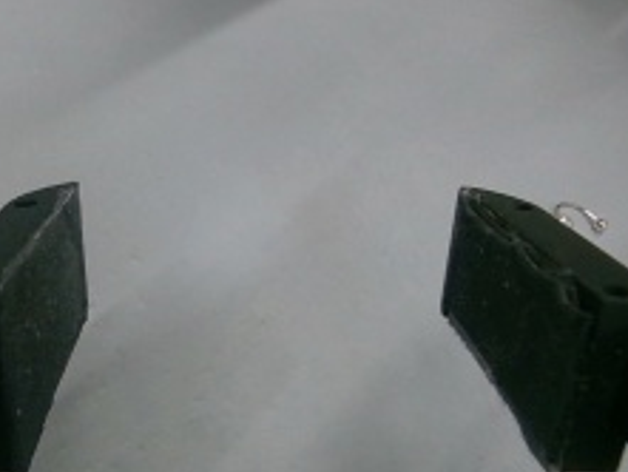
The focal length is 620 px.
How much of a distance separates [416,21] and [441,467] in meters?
0.12

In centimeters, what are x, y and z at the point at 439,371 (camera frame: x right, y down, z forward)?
(2.6, 2.9, 13.6)

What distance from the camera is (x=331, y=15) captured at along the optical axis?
18.0 centimetres

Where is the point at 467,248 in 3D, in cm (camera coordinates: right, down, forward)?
(2.4, 0.2, 10.1)

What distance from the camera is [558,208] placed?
0.17 m

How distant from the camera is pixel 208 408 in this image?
0.12 metres

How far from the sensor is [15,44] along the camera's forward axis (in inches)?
5.82

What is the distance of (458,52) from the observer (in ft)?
0.61

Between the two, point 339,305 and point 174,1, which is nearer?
point 339,305

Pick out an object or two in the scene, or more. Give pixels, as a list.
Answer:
- tiny wire hook (586, 214)

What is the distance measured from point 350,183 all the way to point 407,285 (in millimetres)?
29

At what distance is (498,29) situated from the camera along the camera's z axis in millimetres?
193

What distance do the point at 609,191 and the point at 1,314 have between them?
156 mm

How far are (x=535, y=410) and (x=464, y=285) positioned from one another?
0.02 meters

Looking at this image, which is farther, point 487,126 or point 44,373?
point 487,126

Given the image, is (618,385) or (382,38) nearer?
(618,385)

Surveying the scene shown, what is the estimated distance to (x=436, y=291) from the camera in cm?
14.5

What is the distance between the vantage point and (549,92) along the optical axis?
0.609 ft
